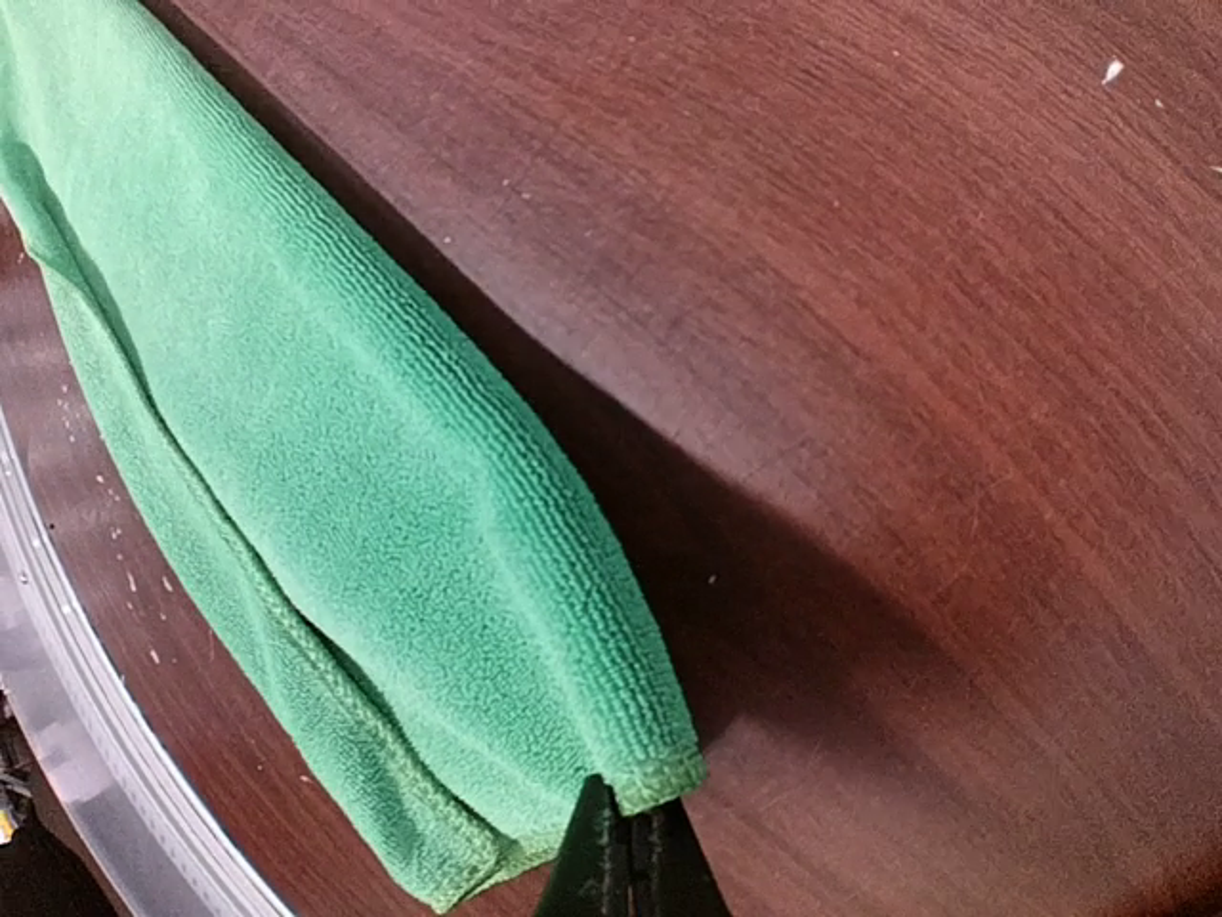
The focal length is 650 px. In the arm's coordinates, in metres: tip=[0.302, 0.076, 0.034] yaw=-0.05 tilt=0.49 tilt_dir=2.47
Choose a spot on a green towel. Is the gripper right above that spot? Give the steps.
Green towel: pixel (384, 533)
Spot straight below the gripper: (683, 726)
Error right in the picture ≈ -0.063 m
Error up in the picture ≈ 0.034 m
Picture right, in the arm's axes = (cos(yaw), sin(yaw)) = (cos(-0.05), sin(-0.05)) = (0.999, -0.050)
Picture up, in the arm's axes = (-sin(yaw), cos(yaw)) = (0.050, 0.999)
Move = error right × picture right + error up × picture up = -0.063 × (0.999, -0.050) + 0.034 × (0.050, 0.999) = (-0.061, 0.037) m
New position = tip + move = (0.302, 0.076) + (-0.061, 0.037) = (0.241, 0.113) m
Distance to move = √((-0.061)² + 0.037²) = 0.071 m
Lined up (within 0.02 m)? 0.071 ≥ 0.02, so no
